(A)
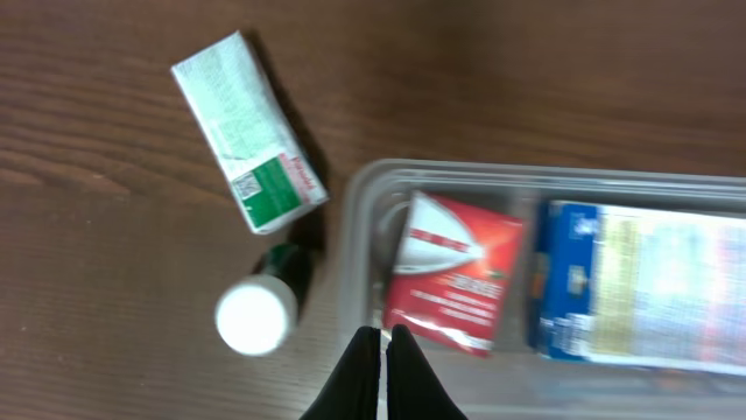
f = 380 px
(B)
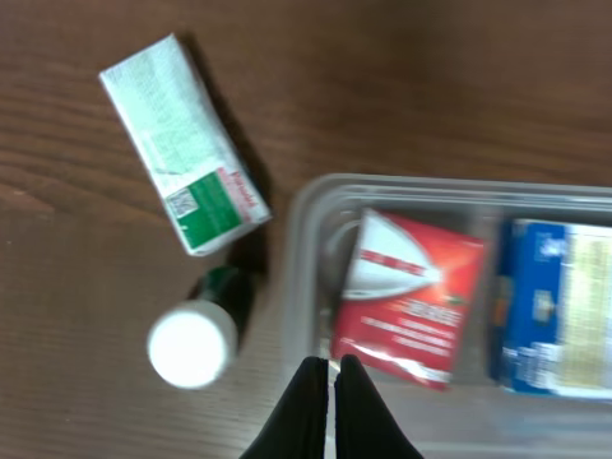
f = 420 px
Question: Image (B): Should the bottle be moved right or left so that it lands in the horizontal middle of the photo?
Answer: Right

